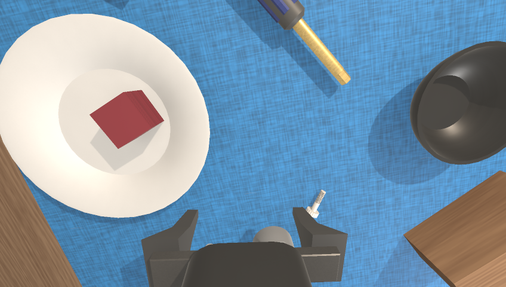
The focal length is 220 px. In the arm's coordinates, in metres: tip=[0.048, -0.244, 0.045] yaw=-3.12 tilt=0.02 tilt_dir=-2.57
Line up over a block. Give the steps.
Block: pixel (467, 237)
Going straight down, the gripper lands at: (244, 179)
Error right in the picture ≈ 0.193 m
Error up in the picture ≈ -0.042 m
Picture right, in the arm's axes = (cos(yaw), sin(yaw)) = (cos(-3.12), sin(-3.12)) = (-1.000, -0.022)
Picture up, in the arm's axes = (-sin(yaw), cos(yaw)) = (0.022, -1.000)
Move = error right × picture right + error up × picture up = 0.193 × (-1.000, -0.022) + (-0.042) × (0.022, -1.000) = (-0.194, 0.038) m
Goal = tip + move = (0.048, -0.244) + (-0.194, 0.038) = (-0.146, -0.206) m
Distance to move = √((-0.194)² + 0.038²) = 0.198 m
Lined up before the move (within 0.02 m)? 0.198 ≥ 0.02, so no
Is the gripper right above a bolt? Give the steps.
Bolt: pixel (315, 205)
Going straight down, the gripper lands at: (244, 179)
Error right in the picture ≈ 0.066 m
Error up in the picture ≈ -0.023 m
Picture right, in the arm's axes = (cos(yaw), sin(yaw)) = (cos(-3.12), sin(-3.12)) = (-1.000, -0.022)
Picture up, in the arm's axes = (-sin(yaw), cos(yaw)) = (0.022, -1.000)
Move = error right × picture right + error up × picture up = 0.066 × (-1.000, -0.022) + (-0.023) × (0.022, -1.000) = (-0.067, 0.022) m
Goal = tip + move = (0.048, -0.244) + (-0.067, 0.022) = (-0.019, -0.222) m
Distance to move = √((-0.067)² + 0.022²) = 0.071 m
Lined up (within 0.02 m)? 0.071 ≥ 0.02, so no
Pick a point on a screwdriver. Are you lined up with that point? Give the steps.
Screwdriver: pixel (293, 19)
Going straight down, the gripper lands at: (244, 179)
Error right in the picture ≈ 0.034 m
Error up in the picture ≈ 0.128 m
Picture right, in the arm's axes = (cos(yaw), sin(yaw)) = (cos(-3.12), sin(-3.12)) = (-1.000, -0.022)
Picture up, in the arm's axes = (-sin(yaw), cos(yaw)) = (0.022, -1.000)
Move = error right × picture right + error up × picture up = 0.034 × (-1.000, -0.022) + 0.128 × (0.022, -1.000) = (-0.031, -0.129) m
Goal = tip + move = (0.048, -0.244) + (-0.031, -0.129) = (0.017, -0.373) m
Distance to move = √((-0.031)² + (-0.129)²) = 0.133 m
Lined up (within 0.02 m)? 0.133 ≥ 0.02, so no
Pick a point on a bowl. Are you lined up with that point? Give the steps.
Bowl: pixel (463, 105)
Going straight down, the gripper lands at: (244, 179)
Error right in the picture ≈ 0.189 m
Error up in the picture ≈ 0.068 m
Picture right, in the arm's axes = (cos(yaw), sin(yaw)) = (cos(-3.12), sin(-3.12)) = (-1.000, -0.022)
Picture up, in the arm's axes = (-sin(yaw), cos(yaw)) = (0.022, -1.000)
Move = error right × picture right + error up × picture up = 0.189 × (-1.000, -0.022) + 0.068 × (0.022, -1.000) = (-0.188, -0.072) m
Goal = tip + move = (0.048, -0.244) + (-0.188, -0.072) = (-0.140, -0.316) m
Distance to move = √((-0.188)² + (-0.072)²) = 0.201 m
Lined up (within 0.02 m)? 0.201 ≥ 0.02, so no
